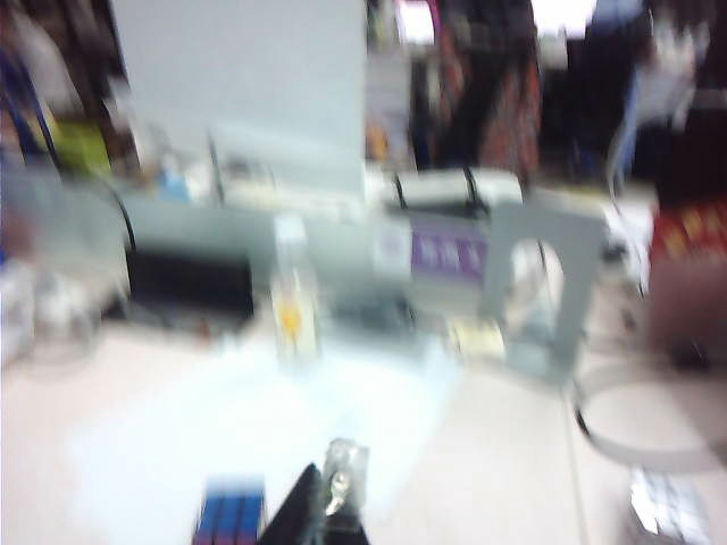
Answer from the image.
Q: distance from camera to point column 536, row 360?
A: 76.6 centimeters
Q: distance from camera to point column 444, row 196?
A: 113.0 centimeters
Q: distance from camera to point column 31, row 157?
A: 110.5 centimeters
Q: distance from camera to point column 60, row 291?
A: 82.9 centimeters
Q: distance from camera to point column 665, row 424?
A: 66.5 centimeters
